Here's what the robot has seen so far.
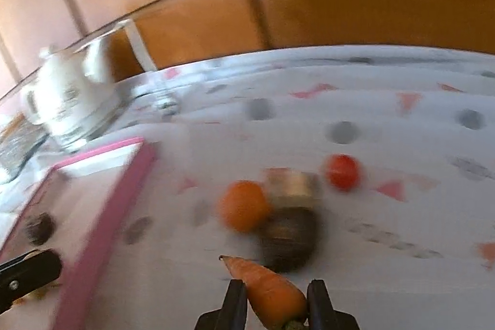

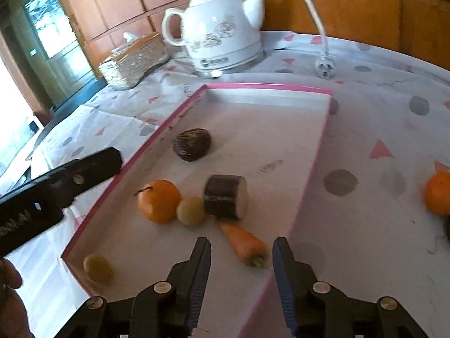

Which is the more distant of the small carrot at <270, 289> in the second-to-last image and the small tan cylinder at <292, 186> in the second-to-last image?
Comparing the small carrot at <270, 289> in the second-to-last image with the small tan cylinder at <292, 186> in the second-to-last image, the object at greater depth is the small tan cylinder.
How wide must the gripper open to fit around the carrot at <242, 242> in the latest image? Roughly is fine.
The physical width of the carrot at <242, 242> in the latest image comes out to 0.02 m.
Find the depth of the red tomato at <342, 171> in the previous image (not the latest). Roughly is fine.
Looking through the camera, the red tomato at <342, 171> in the previous image (not the latest) is about 0.23 m away.
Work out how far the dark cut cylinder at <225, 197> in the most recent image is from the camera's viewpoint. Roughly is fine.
The range from the camera to the dark cut cylinder at <225, 197> in the most recent image is 0.17 m.
